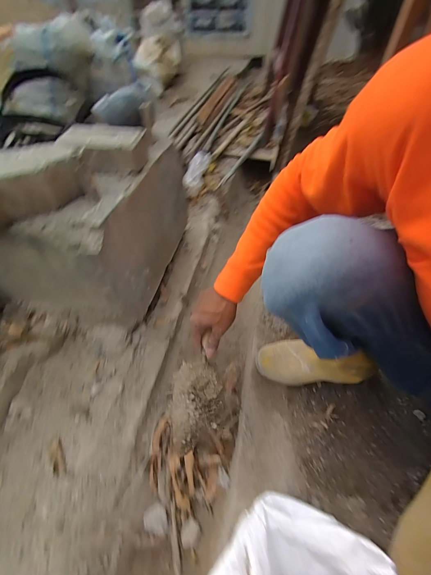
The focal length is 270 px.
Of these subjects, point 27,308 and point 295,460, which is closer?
point 295,460

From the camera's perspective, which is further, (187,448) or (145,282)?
(145,282)

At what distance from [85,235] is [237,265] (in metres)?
0.271

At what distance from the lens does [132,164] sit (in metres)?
0.590

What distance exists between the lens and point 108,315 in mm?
606

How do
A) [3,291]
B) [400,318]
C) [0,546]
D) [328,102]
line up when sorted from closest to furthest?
[400,318] → [0,546] → [3,291] → [328,102]

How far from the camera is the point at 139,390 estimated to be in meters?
0.618

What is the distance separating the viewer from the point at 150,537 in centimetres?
52.8

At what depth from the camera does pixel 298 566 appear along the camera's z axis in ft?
1.251

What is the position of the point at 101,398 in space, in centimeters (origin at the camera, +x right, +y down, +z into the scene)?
(-25.1, 24.5, 58.8)

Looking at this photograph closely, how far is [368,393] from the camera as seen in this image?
56.8 cm

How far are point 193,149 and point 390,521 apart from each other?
1.476m

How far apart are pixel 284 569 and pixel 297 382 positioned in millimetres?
282

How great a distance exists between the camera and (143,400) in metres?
0.610

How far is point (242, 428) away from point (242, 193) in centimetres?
128.0

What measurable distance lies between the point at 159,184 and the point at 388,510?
0.801 m

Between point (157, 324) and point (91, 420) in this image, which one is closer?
point (91, 420)

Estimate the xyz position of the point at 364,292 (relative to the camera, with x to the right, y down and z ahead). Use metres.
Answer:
(0.132, 0.004, 0.237)

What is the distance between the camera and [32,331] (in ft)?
1.940

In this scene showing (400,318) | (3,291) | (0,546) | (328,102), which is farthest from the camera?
(328,102)

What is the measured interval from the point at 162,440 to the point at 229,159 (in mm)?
1312

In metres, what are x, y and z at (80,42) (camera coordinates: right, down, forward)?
(-0.695, -1.257, 1.369)

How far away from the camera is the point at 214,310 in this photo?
1.526 feet
